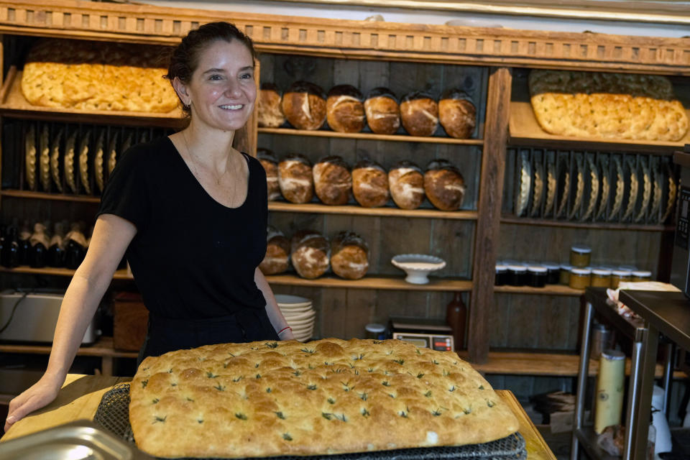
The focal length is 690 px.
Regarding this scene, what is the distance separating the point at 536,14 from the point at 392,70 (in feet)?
2.57

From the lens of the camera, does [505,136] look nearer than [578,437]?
No

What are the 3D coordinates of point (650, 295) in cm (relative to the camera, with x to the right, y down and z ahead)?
(101, 22, 228)

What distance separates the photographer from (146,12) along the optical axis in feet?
9.77

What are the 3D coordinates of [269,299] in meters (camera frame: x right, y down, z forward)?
(-0.22, 0.20, 1.95)

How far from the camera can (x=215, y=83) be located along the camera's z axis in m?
1.73

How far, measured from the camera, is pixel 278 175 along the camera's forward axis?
3.38 m

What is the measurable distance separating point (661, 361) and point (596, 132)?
1225mm

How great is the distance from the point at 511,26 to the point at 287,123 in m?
1.25

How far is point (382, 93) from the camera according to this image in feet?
11.2

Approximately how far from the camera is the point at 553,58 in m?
3.11

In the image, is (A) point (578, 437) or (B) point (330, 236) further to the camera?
(B) point (330, 236)

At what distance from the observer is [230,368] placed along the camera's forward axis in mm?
1290

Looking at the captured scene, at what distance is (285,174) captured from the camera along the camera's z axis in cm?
336

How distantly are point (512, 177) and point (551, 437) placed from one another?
4.39ft

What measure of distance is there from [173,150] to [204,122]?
0.11m

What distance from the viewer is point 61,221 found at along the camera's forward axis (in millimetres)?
3479

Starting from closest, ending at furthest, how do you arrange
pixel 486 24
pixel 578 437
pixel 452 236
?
pixel 578 437 < pixel 486 24 < pixel 452 236

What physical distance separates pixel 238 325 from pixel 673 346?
239cm

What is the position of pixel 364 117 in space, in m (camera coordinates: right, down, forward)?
(0.10, -0.56, 3.41)

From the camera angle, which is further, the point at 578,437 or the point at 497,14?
the point at 497,14

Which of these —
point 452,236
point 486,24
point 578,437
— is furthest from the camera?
point 452,236

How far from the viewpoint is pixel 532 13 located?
3.51 m
